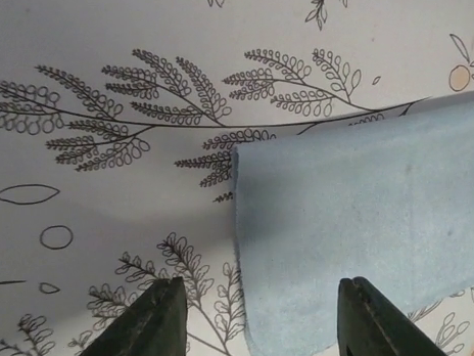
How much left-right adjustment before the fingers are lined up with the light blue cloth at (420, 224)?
Right: 50 millimeters.
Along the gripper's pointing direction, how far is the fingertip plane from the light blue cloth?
44 millimeters.
